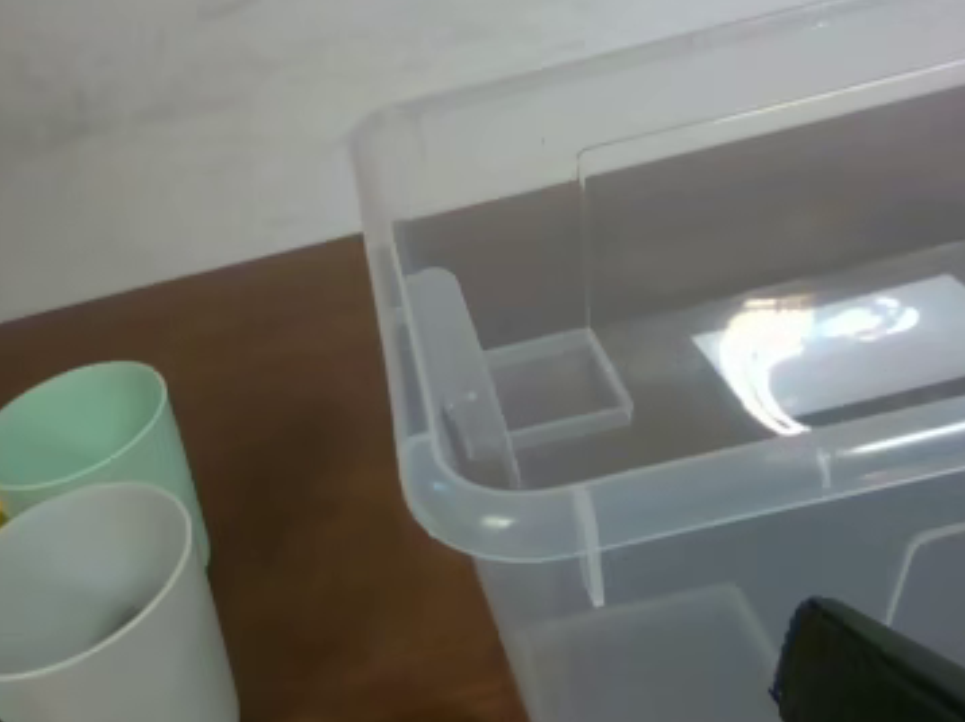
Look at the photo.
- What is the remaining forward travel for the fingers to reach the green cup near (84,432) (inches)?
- 9.3 in
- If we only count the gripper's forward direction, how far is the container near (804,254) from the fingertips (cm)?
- 32.8 cm
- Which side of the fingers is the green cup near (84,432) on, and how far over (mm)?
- Left by 119 mm
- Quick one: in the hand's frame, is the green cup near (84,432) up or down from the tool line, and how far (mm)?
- Down by 121 mm
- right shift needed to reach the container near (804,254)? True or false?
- True
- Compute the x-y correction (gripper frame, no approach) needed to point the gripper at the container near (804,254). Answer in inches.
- Right by 8.3 in, down by 3.0 in
